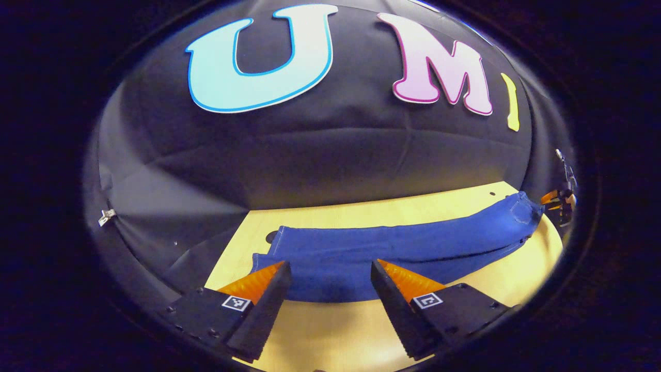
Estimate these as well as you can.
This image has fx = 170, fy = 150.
The spot at pixel <429, 213> and the spot at pixel <326, 145>: which of them is farther from the lens? Answer: the spot at pixel <429, 213>
how far is it the spot at pixel <435, 285> to the spot at pixel <429, 213>
Report lengths in centimeters. Answer: about 38.9 centimetres
Which of these two is further from the camera: the spot at pixel <322, 307>, the spot at pixel <435, 285>? Answer: the spot at pixel <322, 307>
Guess how far the spot at pixel <434, 130> is from the lens. Report lengths in centimeters. Answer: about 31.7 centimetres
How far is the spot at pixel <315, 298> from where the picture was taken (centimeters)? Answer: about 23.3 centimetres
From where this photo was taken, how far away is the spot at pixel <255, 159> (centimeters)? Answer: about 35.9 centimetres
Find the real distance, not the image one, between the spot at pixel <315, 298> and the spot at pixel <326, 145>. Report lengths in centimeters. Answer: about 34.9 centimetres
